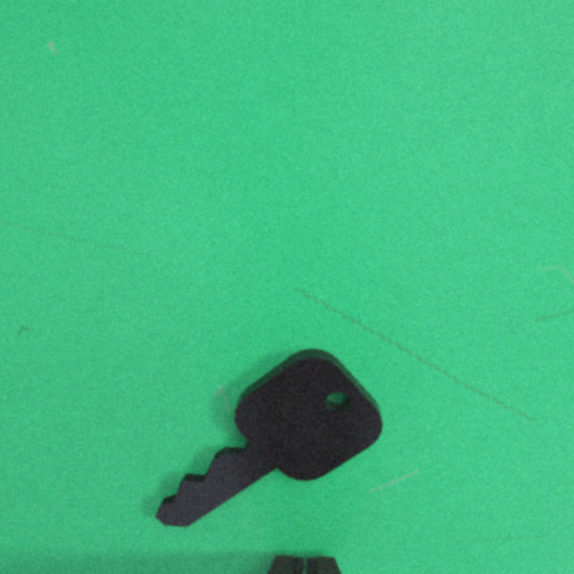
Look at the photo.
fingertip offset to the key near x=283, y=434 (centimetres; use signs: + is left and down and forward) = [+0.4, -3.2, -0.2]
